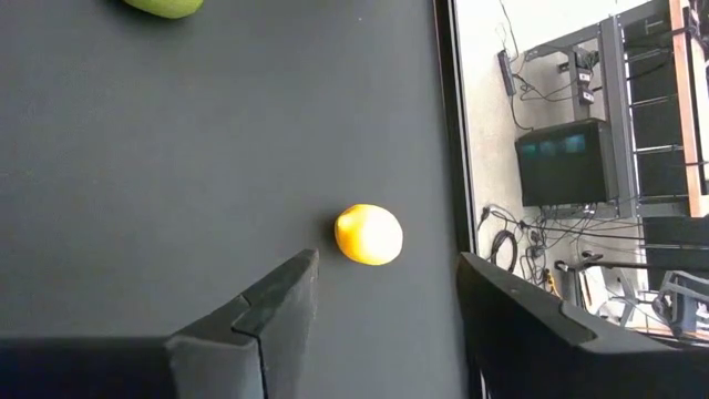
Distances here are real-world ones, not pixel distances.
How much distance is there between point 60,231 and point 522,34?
2905 mm

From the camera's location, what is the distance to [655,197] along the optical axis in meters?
2.05

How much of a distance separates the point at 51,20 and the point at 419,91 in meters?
0.34

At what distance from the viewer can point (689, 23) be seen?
6.316 feet

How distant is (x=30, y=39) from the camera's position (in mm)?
205

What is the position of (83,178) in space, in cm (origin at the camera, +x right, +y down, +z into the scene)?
(-16.9, -1.4, 21.7)

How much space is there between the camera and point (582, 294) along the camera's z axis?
256.0 cm

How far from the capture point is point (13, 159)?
0.650 feet

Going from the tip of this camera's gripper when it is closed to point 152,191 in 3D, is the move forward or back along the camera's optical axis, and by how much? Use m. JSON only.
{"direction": "forward", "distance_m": 0.132}

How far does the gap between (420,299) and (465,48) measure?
1.98m

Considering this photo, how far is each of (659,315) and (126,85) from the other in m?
3.84

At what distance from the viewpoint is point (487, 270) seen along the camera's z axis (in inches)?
3.45

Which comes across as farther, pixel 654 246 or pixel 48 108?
pixel 654 246

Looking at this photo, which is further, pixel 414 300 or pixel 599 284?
pixel 599 284

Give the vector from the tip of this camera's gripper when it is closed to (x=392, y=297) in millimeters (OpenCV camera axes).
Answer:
(27, 83, 270)

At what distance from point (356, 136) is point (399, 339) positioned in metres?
0.22

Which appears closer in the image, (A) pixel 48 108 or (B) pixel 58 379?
(B) pixel 58 379

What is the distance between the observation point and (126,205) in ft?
0.76

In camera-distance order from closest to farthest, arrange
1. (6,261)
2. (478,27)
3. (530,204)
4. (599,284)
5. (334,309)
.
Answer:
(6,261)
(334,309)
(478,27)
(530,204)
(599,284)

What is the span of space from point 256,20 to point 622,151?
244.1 cm

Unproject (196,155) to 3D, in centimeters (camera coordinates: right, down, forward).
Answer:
(-11.8, -3.4, 26.1)

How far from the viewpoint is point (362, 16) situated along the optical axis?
1.228 feet

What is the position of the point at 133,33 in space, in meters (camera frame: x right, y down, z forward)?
(-0.152, -0.114, 0.239)

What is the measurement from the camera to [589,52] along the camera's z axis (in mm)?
2414

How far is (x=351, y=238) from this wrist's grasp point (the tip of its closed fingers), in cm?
19.5

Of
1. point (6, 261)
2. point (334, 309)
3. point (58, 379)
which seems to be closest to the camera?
point (58, 379)

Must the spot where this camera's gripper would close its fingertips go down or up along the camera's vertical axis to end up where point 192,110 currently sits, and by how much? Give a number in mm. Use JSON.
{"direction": "up", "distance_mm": 86}
